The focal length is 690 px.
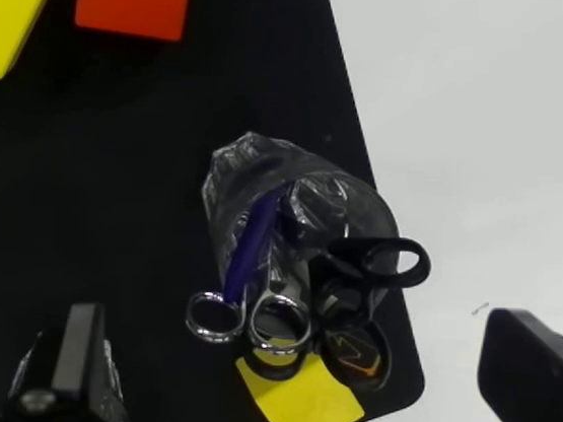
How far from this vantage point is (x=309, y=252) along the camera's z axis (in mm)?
319

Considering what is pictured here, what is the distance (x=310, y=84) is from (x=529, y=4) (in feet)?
0.413

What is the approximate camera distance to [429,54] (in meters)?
0.414

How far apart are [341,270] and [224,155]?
0.110 metres

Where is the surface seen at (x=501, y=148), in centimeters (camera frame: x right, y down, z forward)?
(12.7, -3.6, 44.4)

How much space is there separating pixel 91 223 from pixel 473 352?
10.56 inches

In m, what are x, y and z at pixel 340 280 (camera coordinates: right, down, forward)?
(0.024, 0.030, 0.302)

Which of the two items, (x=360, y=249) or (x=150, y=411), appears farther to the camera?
(x=150, y=411)

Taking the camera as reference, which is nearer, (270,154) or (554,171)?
(270,154)

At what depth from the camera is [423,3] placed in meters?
0.403

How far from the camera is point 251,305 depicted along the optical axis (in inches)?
11.77

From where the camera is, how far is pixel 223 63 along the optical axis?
385 millimetres

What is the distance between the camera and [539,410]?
14.8cm

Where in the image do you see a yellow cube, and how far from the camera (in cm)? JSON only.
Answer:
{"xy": [311, 410], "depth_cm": 41.0}

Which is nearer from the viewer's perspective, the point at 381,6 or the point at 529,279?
the point at 381,6

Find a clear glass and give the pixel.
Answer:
[245, 160]

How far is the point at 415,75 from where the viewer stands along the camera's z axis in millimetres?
416

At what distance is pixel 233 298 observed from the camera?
0.286 m

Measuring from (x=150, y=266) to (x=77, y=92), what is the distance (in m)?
0.112
